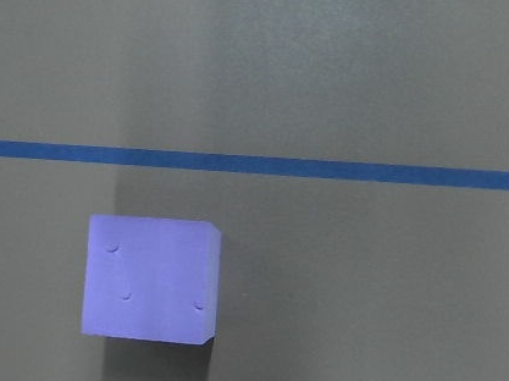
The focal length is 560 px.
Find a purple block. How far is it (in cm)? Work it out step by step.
Position in the image: (151, 268)
Opposite edges: (147, 339), (156, 219)
Span in pixels = sqrt((156 - 147)^2 + (339 - 219)^2) = 120 px
True span: about 5.8 cm
Distance = focal length * true span / span in pixels = 560 * 5.8 / 120 = 27.1 cm
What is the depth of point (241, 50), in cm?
33.7
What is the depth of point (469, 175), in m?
0.310
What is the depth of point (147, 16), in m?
0.348
